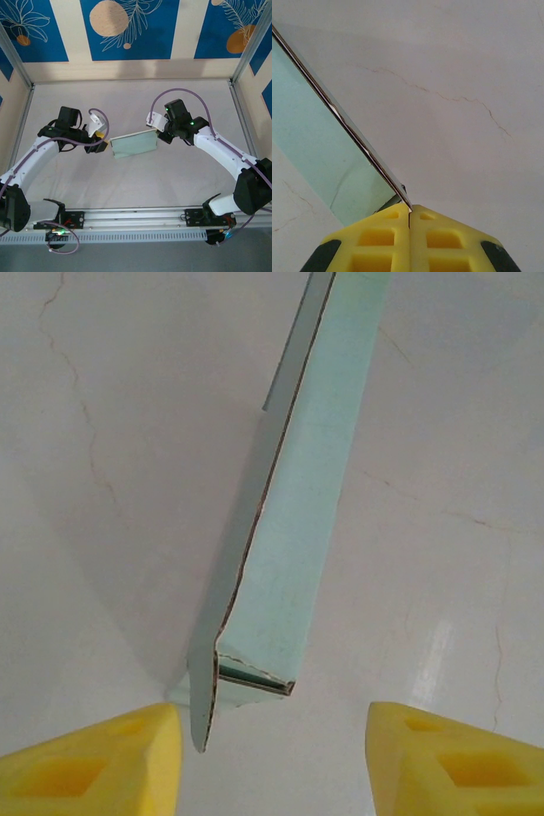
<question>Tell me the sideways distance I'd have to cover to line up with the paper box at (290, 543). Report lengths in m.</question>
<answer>right: 0.005</answer>
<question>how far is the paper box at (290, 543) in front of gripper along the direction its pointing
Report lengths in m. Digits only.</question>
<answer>0.064</answer>
